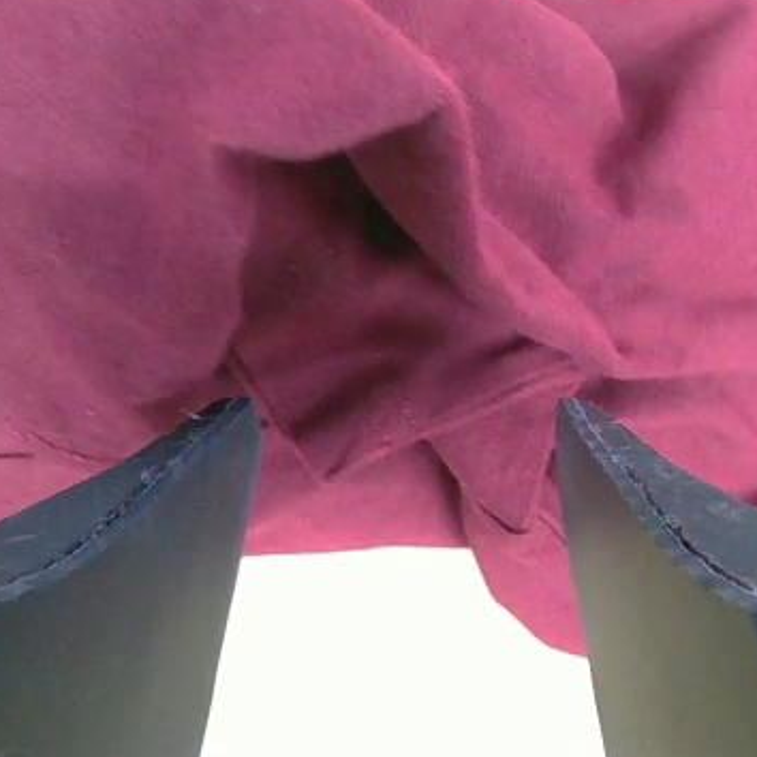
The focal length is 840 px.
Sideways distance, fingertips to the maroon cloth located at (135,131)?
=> Taken left-right from the claw, the maroon cloth is located 3.3 centimetres left.
